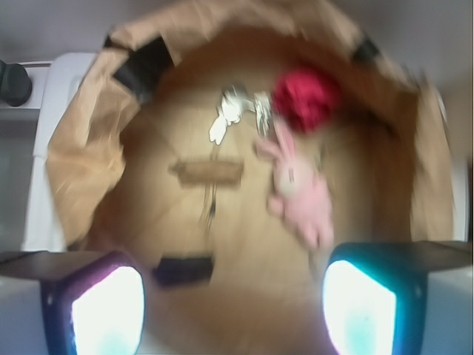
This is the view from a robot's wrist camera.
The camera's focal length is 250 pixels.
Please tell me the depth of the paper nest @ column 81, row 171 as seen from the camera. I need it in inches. Roughly 5.1in.
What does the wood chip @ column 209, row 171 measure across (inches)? I'd say 0.9in.
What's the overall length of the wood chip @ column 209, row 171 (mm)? Approximately 67mm.
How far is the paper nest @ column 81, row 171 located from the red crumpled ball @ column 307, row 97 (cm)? Somewhere around 17.9cm.
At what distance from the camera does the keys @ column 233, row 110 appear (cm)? 23.0cm from the camera.
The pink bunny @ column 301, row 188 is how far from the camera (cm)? Approximately 21.3cm.
